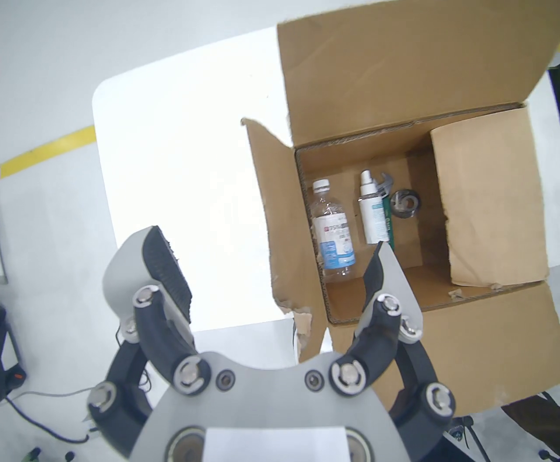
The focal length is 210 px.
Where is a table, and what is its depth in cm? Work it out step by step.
Location: (174, 153)
Edge pixels: (181, 53), (223, 327)
Apparent size = sqrt((223 - 181)^2 + (327 - 53)^2) = 277 px
Real size: about 59.0 cm
Depth = focal length * real size / apparent size = 210 * 59.0 / 277 = 44.7 cm
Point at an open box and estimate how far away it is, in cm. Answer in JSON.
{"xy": [394, 86], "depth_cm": 20.7}
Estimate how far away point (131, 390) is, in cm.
6.7
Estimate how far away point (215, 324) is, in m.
0.44
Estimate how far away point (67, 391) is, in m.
1.15
